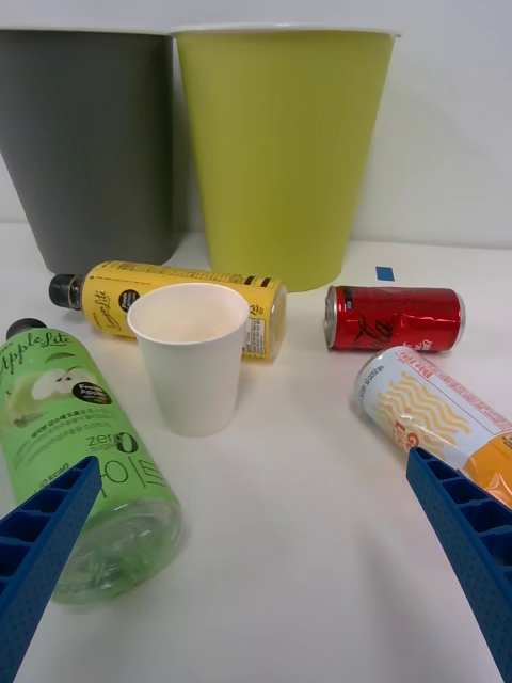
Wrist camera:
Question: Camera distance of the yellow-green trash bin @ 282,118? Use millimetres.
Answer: 342 mm

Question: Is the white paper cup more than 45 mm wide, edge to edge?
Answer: yes

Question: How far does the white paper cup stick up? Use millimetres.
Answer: 82 mm

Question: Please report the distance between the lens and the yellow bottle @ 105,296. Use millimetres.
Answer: 337 mm

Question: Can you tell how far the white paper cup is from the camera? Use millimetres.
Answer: 283 mm

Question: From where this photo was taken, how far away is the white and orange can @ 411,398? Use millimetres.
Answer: 241 mm

